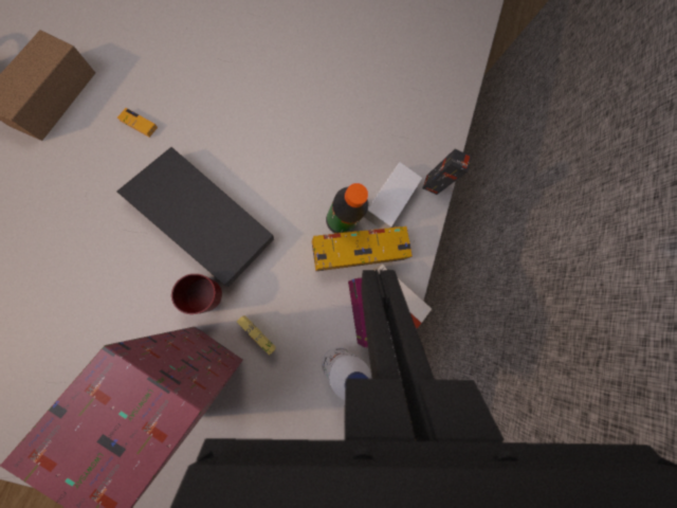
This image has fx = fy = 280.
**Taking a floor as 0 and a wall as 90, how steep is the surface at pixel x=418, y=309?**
0°.

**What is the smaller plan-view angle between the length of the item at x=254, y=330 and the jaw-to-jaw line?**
44°.

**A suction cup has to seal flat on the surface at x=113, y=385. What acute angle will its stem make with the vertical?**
0°.

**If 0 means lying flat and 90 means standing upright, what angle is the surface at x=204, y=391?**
90°.

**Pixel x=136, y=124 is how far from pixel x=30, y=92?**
5 in.

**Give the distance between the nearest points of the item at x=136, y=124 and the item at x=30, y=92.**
3 in.

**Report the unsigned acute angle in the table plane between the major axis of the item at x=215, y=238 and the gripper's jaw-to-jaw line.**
39°.

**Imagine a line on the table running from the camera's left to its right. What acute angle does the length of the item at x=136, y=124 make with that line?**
27°.

